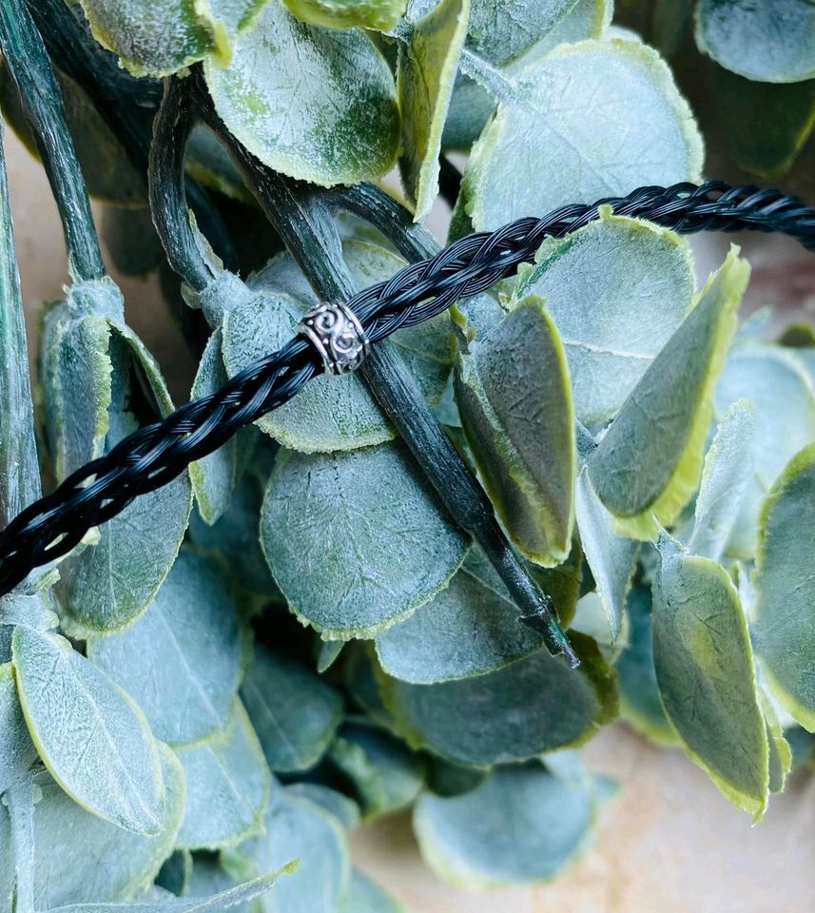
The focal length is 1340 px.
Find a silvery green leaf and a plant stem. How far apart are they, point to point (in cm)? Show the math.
Silvery green leaf: pixel (92, 433), depth: about 16.5 cm
Plant stem: pixel (390, 376), depth: about 16.8 cm
Difference across the image: about 3.7 cm
Depth difference = 16.8 - 16.5 = 0.3 cm
Straight-line distance = sqrt(difference across the image^2 + depth difference^2) = sqrt(3.7^2 + 0.3^2) = 3.7 cm
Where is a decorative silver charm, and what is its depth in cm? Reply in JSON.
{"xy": [336, 336], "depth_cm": 15.6}
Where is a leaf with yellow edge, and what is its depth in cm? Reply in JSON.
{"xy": [670, 416], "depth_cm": 14.3}
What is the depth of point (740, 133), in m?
0.227
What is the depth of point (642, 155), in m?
0.177
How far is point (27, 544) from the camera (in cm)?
15.3
